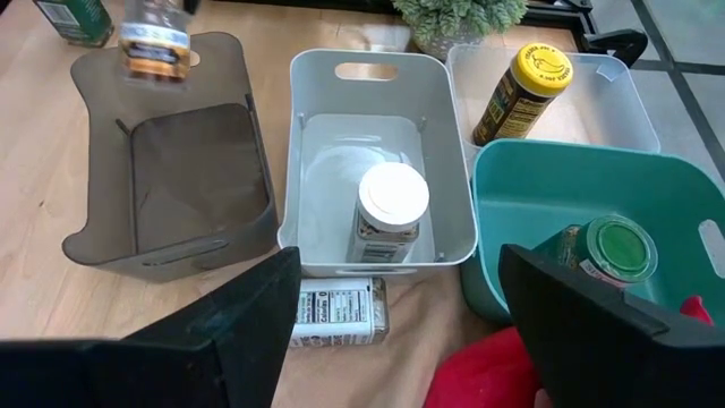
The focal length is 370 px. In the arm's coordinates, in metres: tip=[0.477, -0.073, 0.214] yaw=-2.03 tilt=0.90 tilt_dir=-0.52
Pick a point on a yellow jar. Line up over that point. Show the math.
Yellow jar: at (520, 92)
Going straight down, the gripper lands at: (354, 363)
Gap right in the picture ~ 0.132 m
Gap up in the picture ~ 0.200 m
Picture right, in the arm's axes = (cos(yaw), sin(yaw)) = (cos(-2.03), sin(-2.03)) = (-0.443, -0.896)
Picture up, in the arm's axes = (-sin(yaw), cos(yaw)) = (0.896, -0.443)
Move = gap right * picture right + gap up * picture up = 0.132 * (-0.443, -0.896) + 0.200 * (0.896, -0.443) = (0.121, -0.207) m
New position = tip + move = (0.477, -0.073) + (0.121, -0.207) = (0.598, -0.280) m
Length of the move = sqrt(0.121**2 + (-0.207)**2) = 0.240 m
Lined up already (within 0.02 m)? 0.240 >= 0.02, so no
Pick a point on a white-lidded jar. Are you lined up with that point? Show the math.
White-lidded jar: at (390, 210)
Going straight down, the gripper lands at: (354, 363)
Gap right in the picture ~ 0.015 m
Gap up in the picture ~ 0.074 m
Picture right, in the arm's axes = (cos(yaw), sin(yaw)) = (cos(-2.03), sin(-2.03)) = (-0.443, -0.896)
Picture up, in the arm's axes = (-sin(yaw), cos(yaw)) = (0.896, -0.443)
Move = gap right * picture right + gap up * picture up = 0.015 * (-0.443, -0.896) + 0.074 * (0.896, -0.443) = (0.060, -0.046) m
New position = tip + move = (0.477, -0.073) + (0.060, -0.046) = (0.537, -0.119) m
Length of the move = sqrt(0.060**2 + (-0.046)**2) = 0.076 m
Lined up (within 0.02 m)? 0.076 >= 0.02, so no
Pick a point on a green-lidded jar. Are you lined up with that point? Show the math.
Green-lidded jar: at (619, 246)
Going straight down, the gripper lands at: (354, 363)
Gap right in the picture ~ 0.159 m
Gap up in the picture ~ 0.055 m
Picture right, in the arm's axes = (cos(yaw), sin(yaw)) = (cos(-2.03), sin(-2.03)) = (-0.443, -0.896)
Picture up, in the arm's axes = (-sin(yaw), cos(yaw)) = (0.896, -0.443)
Move = gap right * picture right + gap up * picture up = 0.159 * (-0.443, -0.896) + 0.055 * (0.896, -0.443) = (-0.021, -0.167) m
New position = tip + move = (0.477, -0.073) + (-0.021, -0.167) = (0.456, -0.240) m
Length of the move = sqrt((-0.021)**2 + (-0.167)**2) = 0.168 m
Lined up (within 0.02 m)? 0.168 >= 0.02, so no
